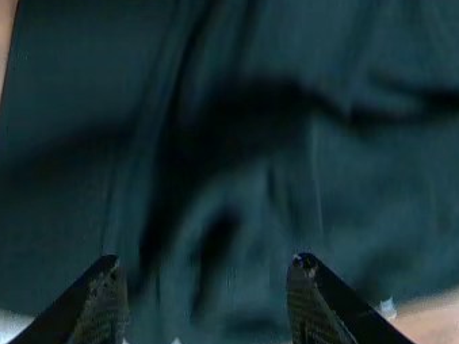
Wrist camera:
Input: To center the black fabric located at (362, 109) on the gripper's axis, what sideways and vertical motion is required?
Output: Move 8.6 cm to the right and 2.9 cm down.
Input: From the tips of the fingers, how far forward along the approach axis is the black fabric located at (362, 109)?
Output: About 15.1 cm along the axis.
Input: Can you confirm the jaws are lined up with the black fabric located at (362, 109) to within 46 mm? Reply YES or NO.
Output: NO
